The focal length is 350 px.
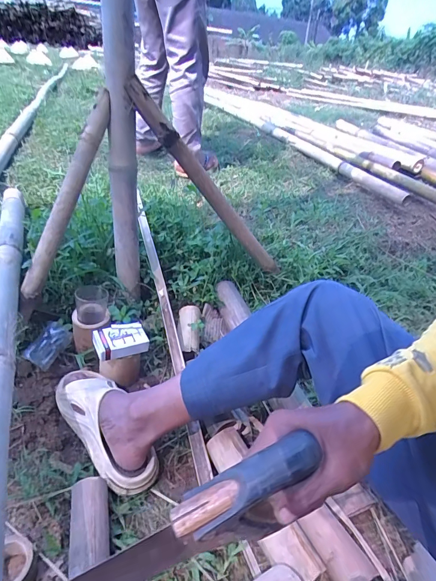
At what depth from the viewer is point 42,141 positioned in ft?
5.39

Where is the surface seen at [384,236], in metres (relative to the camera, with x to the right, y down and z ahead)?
(0.632, -0.204, 1.342)

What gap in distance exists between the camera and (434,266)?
129.5 cm

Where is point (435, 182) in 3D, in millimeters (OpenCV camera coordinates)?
(1120, -559, 1826)

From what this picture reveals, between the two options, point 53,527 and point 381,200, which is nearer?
point 53,527

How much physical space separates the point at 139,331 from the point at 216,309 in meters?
0.28

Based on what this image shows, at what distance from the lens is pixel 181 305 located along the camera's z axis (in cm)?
93.5

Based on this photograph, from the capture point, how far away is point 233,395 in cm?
54.5

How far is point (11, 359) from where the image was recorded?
546 mm

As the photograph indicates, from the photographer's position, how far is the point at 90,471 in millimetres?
595

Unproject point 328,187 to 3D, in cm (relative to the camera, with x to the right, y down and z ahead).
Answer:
(52.1, -48.4, 166.3)

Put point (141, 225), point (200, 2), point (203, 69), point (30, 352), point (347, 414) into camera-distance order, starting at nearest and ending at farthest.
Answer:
point (347, 414) < point (30, 352) < point (141, 225) < point (200, 2) < point (203, 69)

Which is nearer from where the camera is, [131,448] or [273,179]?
[131,448]

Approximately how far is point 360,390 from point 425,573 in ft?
1.26

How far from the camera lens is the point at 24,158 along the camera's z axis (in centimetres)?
145.5

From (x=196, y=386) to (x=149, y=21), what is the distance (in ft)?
4.63

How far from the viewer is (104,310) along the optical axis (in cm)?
77.3

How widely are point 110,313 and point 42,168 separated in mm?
934

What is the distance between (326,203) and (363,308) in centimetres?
109.4

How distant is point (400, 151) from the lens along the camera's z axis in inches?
81.65

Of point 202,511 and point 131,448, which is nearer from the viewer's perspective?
point 202,511

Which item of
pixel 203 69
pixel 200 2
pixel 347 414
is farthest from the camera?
pixel 203 69

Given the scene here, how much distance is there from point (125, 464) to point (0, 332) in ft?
0.98
